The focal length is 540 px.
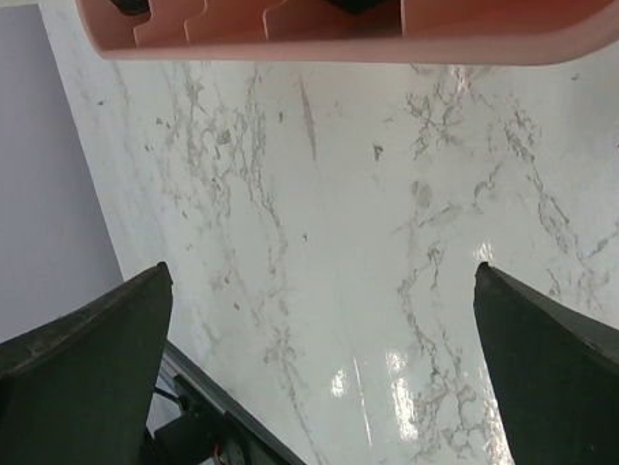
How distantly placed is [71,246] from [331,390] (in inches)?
23.67

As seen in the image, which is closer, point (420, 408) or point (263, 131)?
point (420, 408)

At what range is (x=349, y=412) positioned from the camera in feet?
1.271

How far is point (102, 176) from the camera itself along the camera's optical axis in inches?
28.96

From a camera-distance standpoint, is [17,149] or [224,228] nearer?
[224,228]

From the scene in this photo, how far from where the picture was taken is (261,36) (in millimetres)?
172

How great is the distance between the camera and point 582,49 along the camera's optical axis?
0.257ft

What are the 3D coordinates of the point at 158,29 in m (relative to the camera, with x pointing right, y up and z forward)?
(-0.069, 0.094, 0.243)

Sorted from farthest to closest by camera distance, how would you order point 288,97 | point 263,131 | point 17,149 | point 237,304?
point 17,149 > point 237,304 > point 263,131 > point 288,97

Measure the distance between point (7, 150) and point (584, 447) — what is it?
84.6cm

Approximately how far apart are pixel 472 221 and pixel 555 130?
0.058 metres

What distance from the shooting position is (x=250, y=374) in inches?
20.97

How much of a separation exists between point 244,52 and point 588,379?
0.128m

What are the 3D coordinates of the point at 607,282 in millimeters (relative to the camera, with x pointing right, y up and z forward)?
(107, -18, 187)

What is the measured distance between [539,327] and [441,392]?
202 mm

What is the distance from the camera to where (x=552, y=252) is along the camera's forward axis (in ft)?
0.660

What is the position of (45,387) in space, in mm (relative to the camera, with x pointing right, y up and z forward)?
(-41, -24, 85)

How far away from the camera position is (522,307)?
110mm

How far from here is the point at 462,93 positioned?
8.19 inches

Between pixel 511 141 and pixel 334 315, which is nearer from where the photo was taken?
pixel 511 141

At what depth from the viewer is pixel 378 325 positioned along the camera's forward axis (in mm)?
316

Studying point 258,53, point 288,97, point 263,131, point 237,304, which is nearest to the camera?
point 258,53

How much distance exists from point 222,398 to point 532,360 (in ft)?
1.832
